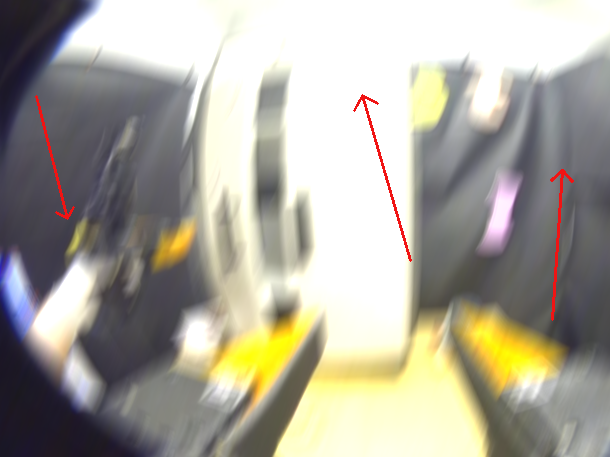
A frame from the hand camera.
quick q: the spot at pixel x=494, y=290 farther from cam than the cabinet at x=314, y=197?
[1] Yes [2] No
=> [1]
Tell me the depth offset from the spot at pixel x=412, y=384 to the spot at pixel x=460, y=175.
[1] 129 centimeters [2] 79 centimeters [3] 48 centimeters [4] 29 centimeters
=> [4]
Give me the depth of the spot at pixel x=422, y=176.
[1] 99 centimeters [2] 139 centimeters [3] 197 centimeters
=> [1]
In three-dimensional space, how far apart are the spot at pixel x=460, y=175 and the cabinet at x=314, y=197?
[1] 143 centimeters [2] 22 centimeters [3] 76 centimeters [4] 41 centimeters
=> [3]
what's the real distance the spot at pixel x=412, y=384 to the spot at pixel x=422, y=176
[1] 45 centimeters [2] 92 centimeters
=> [2]
